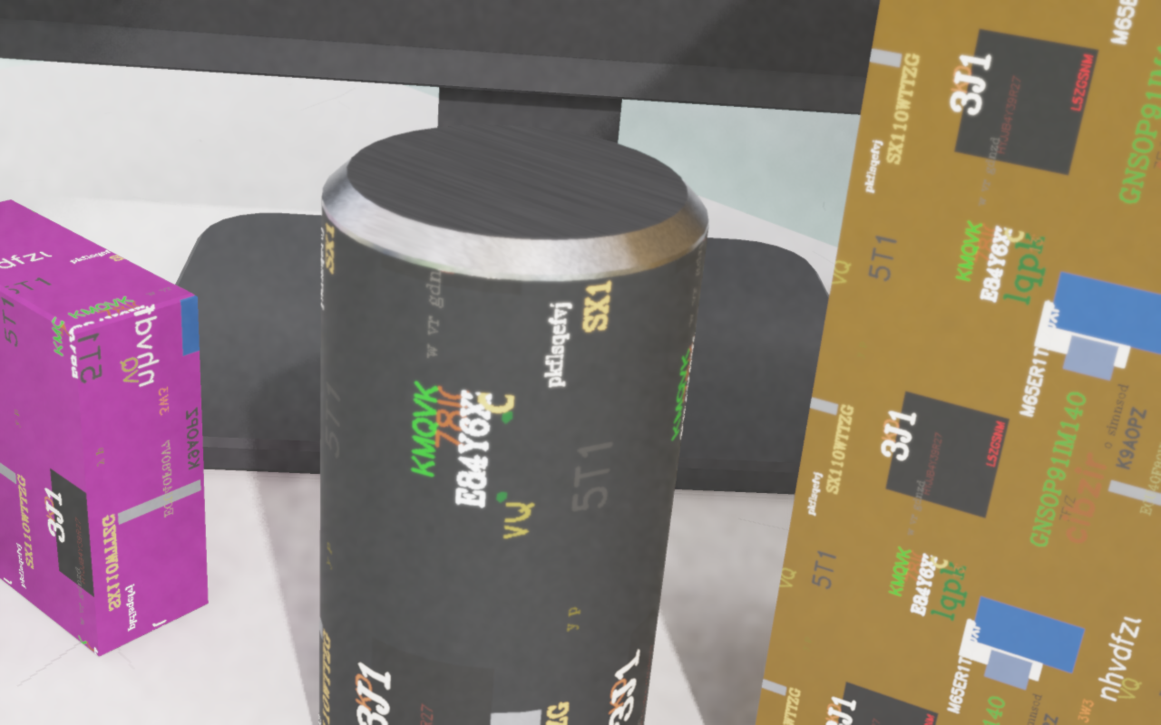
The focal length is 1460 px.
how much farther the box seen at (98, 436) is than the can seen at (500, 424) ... 61 mm
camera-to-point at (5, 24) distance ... 410 mm
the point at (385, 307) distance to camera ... 230 mm
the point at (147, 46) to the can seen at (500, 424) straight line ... 236 mm
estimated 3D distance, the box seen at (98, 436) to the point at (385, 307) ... 94 mm
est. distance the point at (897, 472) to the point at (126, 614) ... 171 mm
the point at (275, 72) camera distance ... 421 mm
